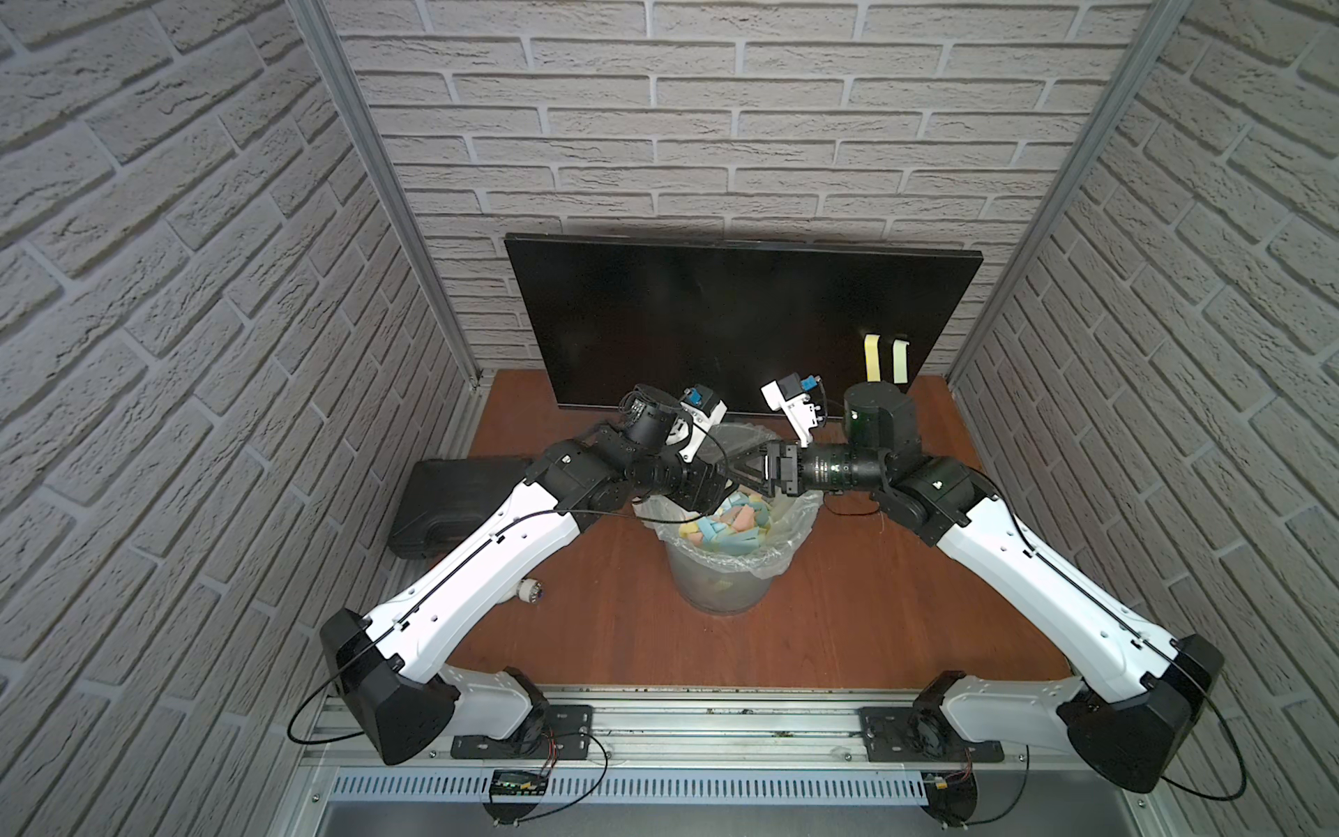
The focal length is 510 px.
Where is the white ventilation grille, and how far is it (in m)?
(453, 787), 0.715 m
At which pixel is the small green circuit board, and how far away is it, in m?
(505, 782), 0.734 m
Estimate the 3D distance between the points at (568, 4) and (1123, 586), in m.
1.192
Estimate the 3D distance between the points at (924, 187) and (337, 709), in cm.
131.0
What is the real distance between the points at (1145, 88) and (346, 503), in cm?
138.4
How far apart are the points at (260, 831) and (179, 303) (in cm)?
68.1
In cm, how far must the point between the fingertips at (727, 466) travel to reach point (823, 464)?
12.8
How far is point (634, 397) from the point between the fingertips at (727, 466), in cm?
18.4
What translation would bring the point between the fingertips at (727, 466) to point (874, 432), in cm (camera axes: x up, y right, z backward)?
4.5, 14.4, 12.5
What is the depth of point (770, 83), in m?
0.782
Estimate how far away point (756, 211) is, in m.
0.949
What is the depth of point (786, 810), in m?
0.696
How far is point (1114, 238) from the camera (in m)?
0.800
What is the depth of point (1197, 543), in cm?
66.5
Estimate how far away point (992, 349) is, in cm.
111.5
